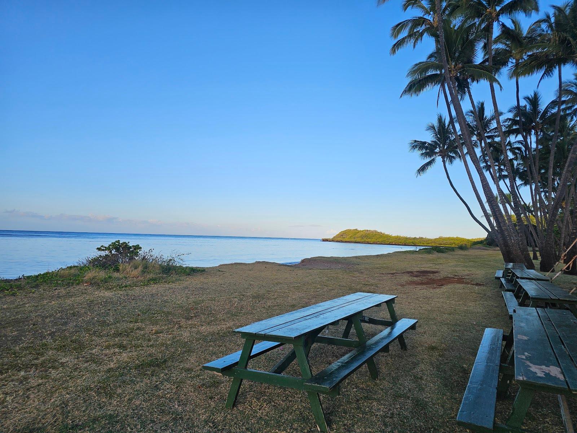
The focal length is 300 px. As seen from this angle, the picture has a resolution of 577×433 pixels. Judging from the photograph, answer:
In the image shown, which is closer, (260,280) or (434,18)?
(260,280)

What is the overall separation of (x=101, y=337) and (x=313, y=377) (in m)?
3.15

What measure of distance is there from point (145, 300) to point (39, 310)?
1.64 meters

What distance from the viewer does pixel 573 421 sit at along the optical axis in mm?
2240

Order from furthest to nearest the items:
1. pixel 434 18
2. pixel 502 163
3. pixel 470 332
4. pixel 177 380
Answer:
1. pixel 502 163
2. pixel 434 18
3. pixel 470 332
4. pixel 177 380

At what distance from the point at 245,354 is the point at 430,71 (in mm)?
15906

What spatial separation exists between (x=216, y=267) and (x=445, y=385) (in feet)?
32.7

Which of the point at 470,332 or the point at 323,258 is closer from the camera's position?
the point at 470,332

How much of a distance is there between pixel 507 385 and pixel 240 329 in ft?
7.43

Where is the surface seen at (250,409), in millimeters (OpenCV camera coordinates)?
(-300, 1506, 2375)

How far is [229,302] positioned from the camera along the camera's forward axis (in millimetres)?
6047

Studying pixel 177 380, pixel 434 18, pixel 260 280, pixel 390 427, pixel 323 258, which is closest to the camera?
pixel 390 427

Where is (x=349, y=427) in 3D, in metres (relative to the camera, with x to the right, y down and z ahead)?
(0.43, 1.50, 2.16)

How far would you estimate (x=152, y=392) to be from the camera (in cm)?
259

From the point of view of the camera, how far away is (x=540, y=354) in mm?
1887

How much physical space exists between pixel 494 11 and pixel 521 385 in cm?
1515

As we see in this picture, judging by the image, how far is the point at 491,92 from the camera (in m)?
12.7

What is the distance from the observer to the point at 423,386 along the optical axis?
2.73m

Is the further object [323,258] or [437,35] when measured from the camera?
[323,258]

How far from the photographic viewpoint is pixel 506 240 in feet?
38.7

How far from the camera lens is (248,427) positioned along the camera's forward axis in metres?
2.16

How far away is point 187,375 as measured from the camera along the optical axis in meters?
2.90

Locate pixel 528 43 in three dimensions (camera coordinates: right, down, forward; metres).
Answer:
(10.75, -7.78, 13.66)
